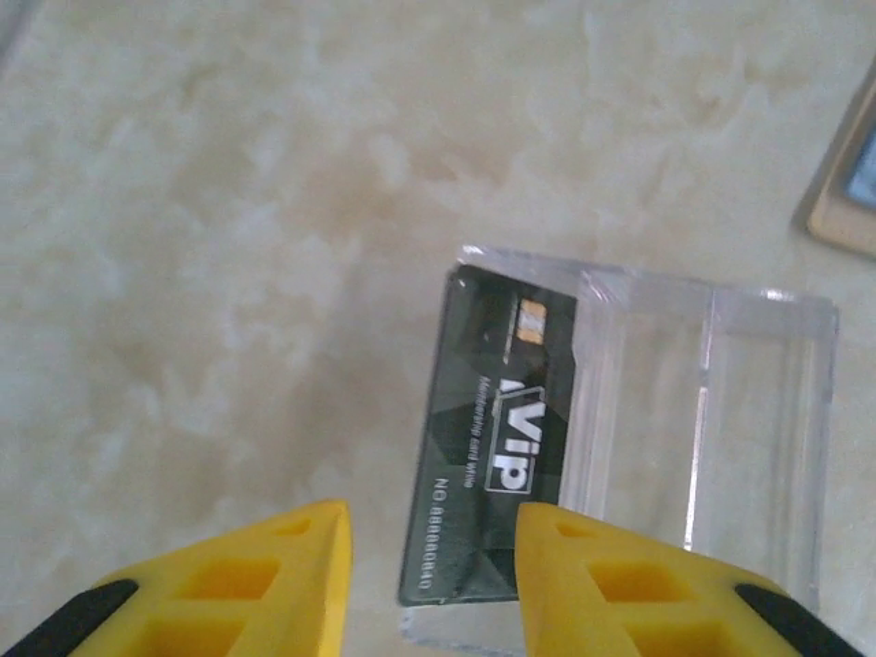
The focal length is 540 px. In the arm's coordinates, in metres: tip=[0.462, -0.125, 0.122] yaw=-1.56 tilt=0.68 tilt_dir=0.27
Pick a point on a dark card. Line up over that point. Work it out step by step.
Dark card: at (490, 452)
Where the gripper would land: (467, 502)
Gap right in the picture ≈ 0.006 m
Gap up in the picture ≈ 0.012 m
Picture right, in the arm's axes = (cos(yaw), sin(yaw)) = (cos(-1.56), sin(-1.56)) = (0.011, -1.000)
Picture up, in the arm's axes = (-sin(yaw), cos(yaw)) = (1.000, 0.011)
Move = gap right · picture right + gap up · picture up = 0.006 · (0.011, -1.000) + 0.012 · (1.000, 0.011) = (0.012, -0.006) m
Goal = tip + move = (0.462, -0.125) + (0.012, -0.006) = (0.474, -0.131) m
Length of the move = √(0.012² + (-0.006)²) = 0.013 m
Already lined up (within 0.02 m)? 0.013 < 0.02, so yes
